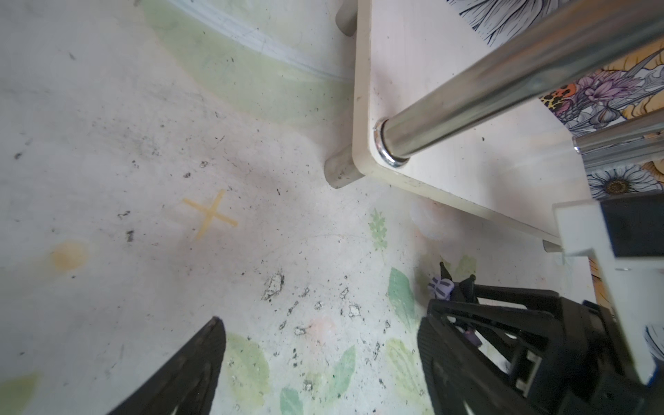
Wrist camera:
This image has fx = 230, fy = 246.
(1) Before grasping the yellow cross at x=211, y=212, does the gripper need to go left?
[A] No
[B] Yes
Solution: [B] Yes
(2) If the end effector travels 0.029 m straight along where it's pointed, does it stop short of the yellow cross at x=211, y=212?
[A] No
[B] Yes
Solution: [B] Yes
